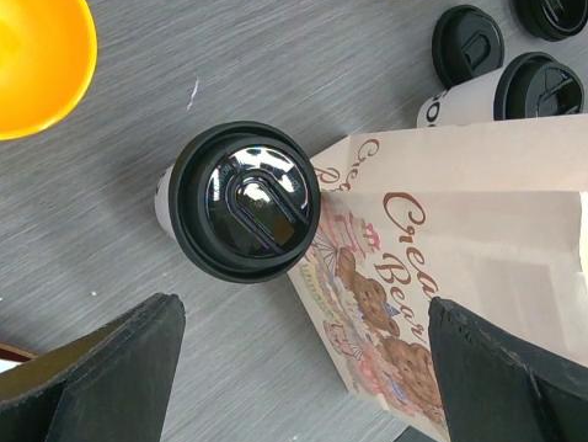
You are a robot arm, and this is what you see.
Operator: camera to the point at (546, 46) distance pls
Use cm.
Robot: 54.4 cm
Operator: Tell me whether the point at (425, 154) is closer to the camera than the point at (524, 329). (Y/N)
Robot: N
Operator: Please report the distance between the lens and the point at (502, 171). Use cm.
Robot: 23.9 cm
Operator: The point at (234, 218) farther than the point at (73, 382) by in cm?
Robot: 17.1 cm
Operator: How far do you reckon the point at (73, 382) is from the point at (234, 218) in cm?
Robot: 17.3 cm
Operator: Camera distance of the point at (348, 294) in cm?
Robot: 32.9 cm
